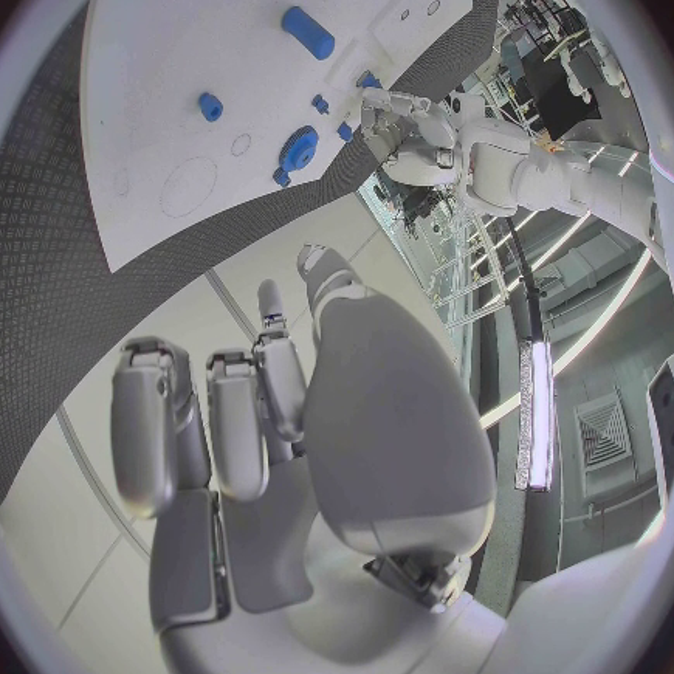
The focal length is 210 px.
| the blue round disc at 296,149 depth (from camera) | 224mm |
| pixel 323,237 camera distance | 1151mm |
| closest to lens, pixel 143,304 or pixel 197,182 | pixel 197,182 |
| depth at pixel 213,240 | 276mm |
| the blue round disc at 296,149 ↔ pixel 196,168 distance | 133mm |
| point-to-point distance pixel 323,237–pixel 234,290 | 547mm |
